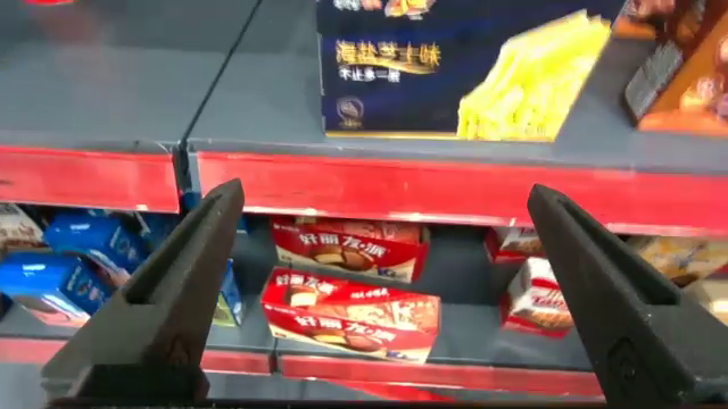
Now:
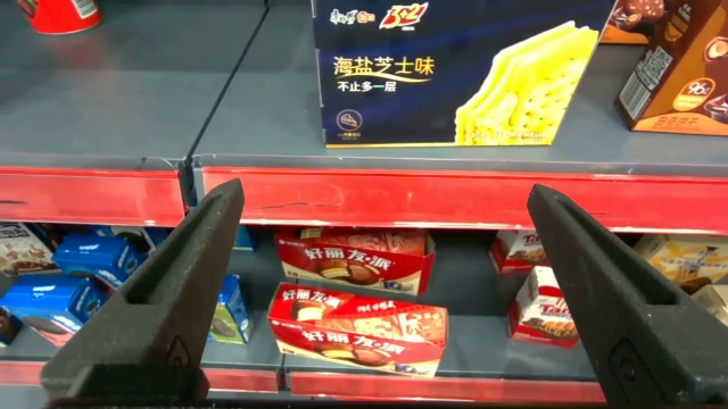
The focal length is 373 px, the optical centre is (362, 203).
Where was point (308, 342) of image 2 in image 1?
[301, 327]
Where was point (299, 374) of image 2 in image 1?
[291, 357]
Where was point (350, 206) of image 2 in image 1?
[348, 196]
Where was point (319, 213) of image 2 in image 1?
[315, 202]
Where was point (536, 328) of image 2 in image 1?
[526, 319]
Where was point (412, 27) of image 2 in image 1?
[420, 16]
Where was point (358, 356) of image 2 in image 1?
[350, 341]
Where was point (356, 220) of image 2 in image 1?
[353, 211]
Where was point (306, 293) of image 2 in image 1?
[300, 278]
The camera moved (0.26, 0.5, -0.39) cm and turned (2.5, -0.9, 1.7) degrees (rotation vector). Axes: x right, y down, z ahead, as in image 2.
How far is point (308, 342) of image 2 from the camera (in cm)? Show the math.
Same point in image 1: (301, 327)
Lens distortion: small
With the camera's turn undone = (301, 327) rotated by (-2.5, 0.9, -1.7) degrees = (310, 347)
Shift in y = 347 - 342 = 5 px, too small to triangulate
Depth by eye ~ 54.0 cm
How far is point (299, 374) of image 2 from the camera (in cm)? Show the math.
Same point in image 1: (291, 357)
Lens distortion: small
With the camera's turn undone = (291, 357) rotated by (-2.5, 0.9, -1.7) degrees = (301, 378)
Shift in y = 378 - 374 = 4 px, too small to triangulate
Depth by eye ~ 56.7 cm
